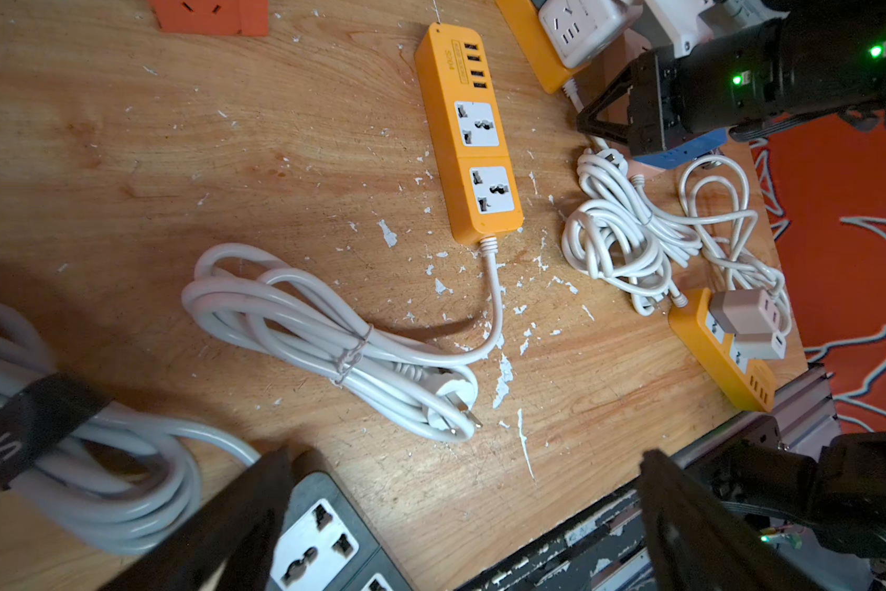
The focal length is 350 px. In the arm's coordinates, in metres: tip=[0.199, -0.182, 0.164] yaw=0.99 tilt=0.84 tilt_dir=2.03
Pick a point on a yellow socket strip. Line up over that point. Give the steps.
Yellow socket strip: pixel (746, 379)
Spot straight below the gripper: (345, 403)
Error right in the image ≈ 0.407 m
Error up in the image ≈ 0.002 m
Image right, in the arm's axes = (cos(yaw), sin(yaw)) = (cos(0.99), sin(0.99)) = (0.549, 0.836)
Image up, in the arm's axes = (-sin(yaw), cos(yaw)) = (-0.836, 0.549)
Move = error right × image right + error up × image up = 0.407 × (0.549, 0.836) + 0.002 × (-0.836, 0.549) = (0.222, 0.341) m
New position = tip + move = (0.199, -0.182) + (0.222, 0.341) = (0.421, 0.159) m
Length of the move = √(0.222² + 0.341²) = 0.407 m
Lined up already (within 0.02 m)? 0.407 ≥ 0.02, so no
